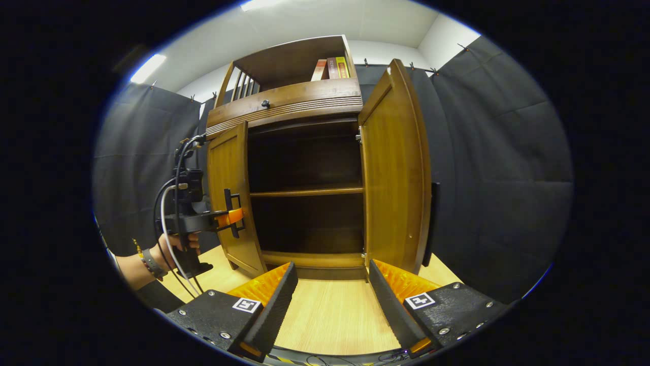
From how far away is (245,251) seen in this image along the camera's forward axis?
1.401 ft

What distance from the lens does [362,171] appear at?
437mm

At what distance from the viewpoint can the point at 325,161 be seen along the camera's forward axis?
825mm

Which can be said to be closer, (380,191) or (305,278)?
(380,191)

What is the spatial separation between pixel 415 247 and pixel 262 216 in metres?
0.874

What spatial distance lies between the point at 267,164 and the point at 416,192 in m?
0.850

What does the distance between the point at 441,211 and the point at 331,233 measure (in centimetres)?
77.1

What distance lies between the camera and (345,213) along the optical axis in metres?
0.845

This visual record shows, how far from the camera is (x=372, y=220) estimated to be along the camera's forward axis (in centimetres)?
36.9

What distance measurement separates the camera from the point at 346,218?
2.778ft

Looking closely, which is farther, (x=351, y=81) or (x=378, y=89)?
(x=351, y=81)

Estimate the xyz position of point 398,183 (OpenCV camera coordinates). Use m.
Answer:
(0.096, -0.005, 0.200)

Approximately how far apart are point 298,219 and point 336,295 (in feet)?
1.768

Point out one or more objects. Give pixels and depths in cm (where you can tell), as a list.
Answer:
- light wood floor (326,314)
- shoe cabinet (290,103): 43.3 cm

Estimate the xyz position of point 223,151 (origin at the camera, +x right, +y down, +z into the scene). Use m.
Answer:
(-0.319, -0.125, 0.424)

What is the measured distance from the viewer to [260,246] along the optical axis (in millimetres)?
687

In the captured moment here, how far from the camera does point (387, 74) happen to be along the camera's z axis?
0.516 feet
